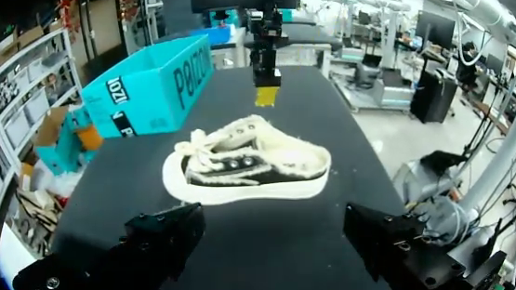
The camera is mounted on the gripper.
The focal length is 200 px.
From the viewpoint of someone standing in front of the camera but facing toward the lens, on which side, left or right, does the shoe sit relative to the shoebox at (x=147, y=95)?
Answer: left
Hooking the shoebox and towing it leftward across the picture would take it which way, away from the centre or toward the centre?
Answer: away from the centre
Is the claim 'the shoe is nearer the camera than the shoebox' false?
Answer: no
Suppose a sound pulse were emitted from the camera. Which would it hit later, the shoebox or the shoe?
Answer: the shoebox
